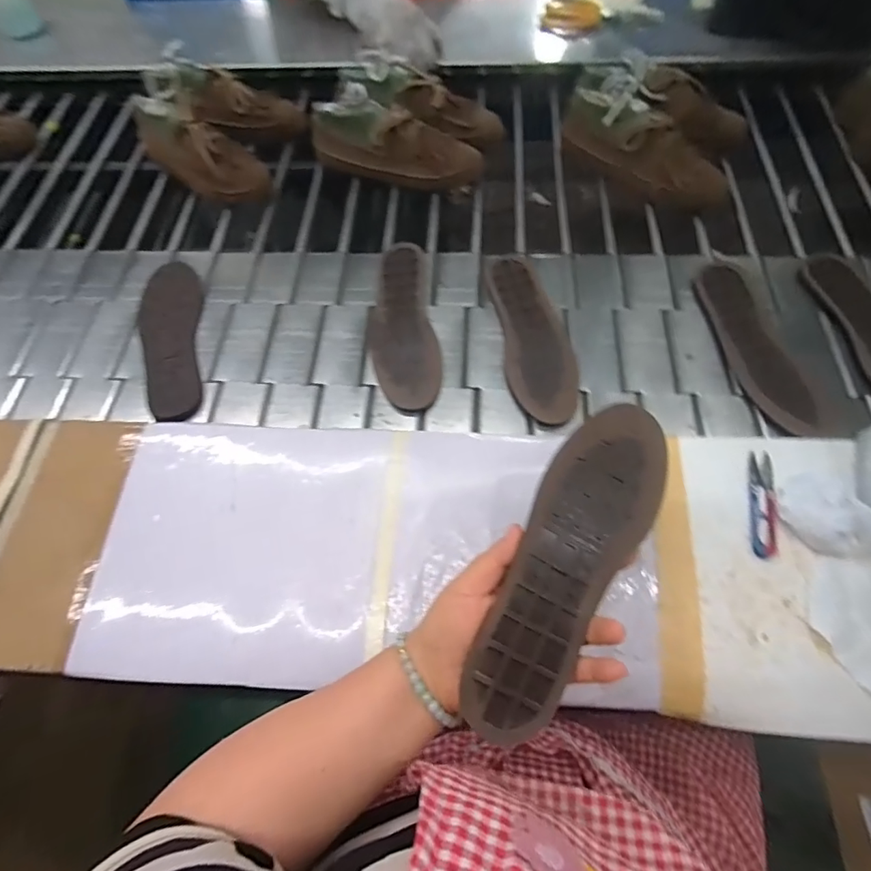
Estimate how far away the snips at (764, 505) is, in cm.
45.6
